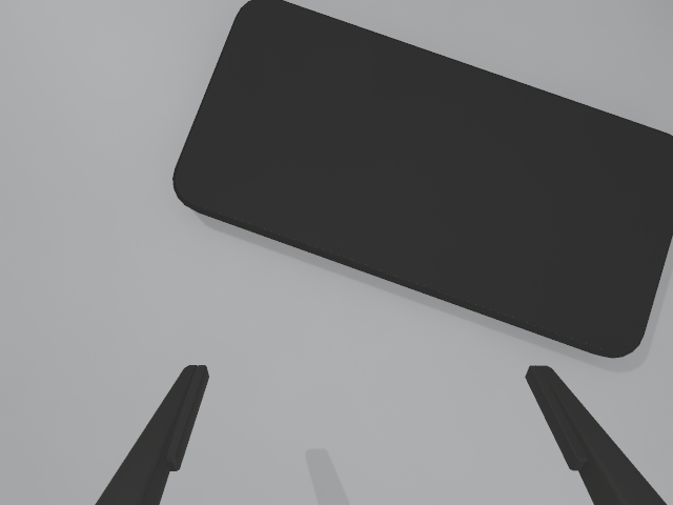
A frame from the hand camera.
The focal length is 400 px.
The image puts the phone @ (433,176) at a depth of 129 mm.
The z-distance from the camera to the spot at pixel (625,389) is 132 mm.
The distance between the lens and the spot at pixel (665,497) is 129 mm.
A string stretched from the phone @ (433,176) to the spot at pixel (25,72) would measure 146 mm.
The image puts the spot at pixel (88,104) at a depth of 138 mm.
